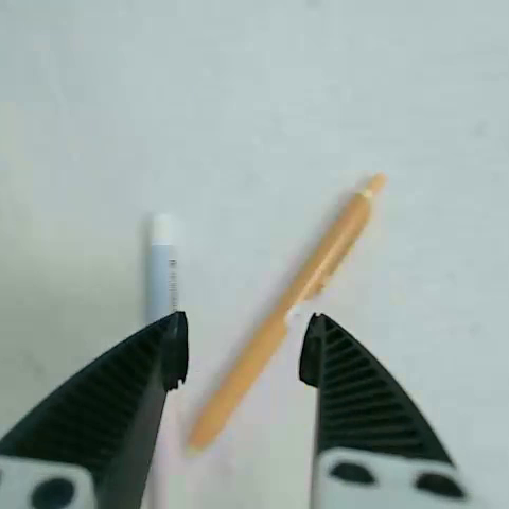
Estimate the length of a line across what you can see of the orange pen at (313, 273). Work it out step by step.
True span ≈ 14.6 cm
Opposite edges: (188, 449), (383, 175)
Span in the image = √((383 - 188)² + (449 - 175)²) = 336 px
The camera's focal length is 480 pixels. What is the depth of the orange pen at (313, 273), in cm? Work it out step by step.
Distance = focal length × true span / span in the image = 480 × 14.6 / 336 = 20.9 cm
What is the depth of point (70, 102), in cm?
21.9
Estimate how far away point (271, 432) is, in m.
0.207
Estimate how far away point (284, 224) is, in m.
0.213
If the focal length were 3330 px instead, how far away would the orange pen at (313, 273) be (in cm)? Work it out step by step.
Distance = focal length × true span / span in the image = 3330 × 14.6 / 336 = 144.7 cm
